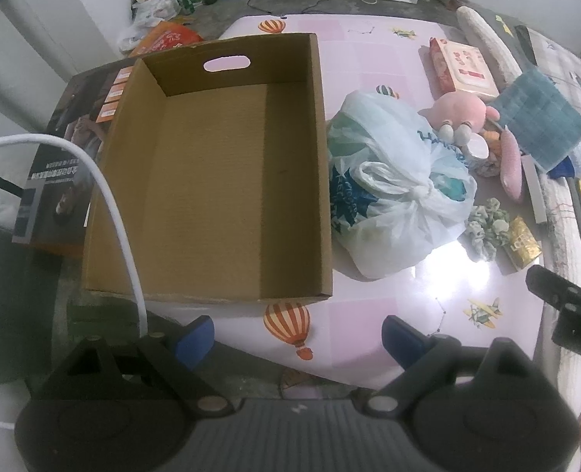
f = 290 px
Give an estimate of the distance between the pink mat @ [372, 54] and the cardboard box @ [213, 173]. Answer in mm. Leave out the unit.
391
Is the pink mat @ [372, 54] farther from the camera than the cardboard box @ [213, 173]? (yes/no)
Yes.
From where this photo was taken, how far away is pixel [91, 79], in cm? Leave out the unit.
58.4
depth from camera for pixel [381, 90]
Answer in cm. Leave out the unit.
45.7
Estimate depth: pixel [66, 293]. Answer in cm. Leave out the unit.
89.7
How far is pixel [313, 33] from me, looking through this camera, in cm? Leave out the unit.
35.0
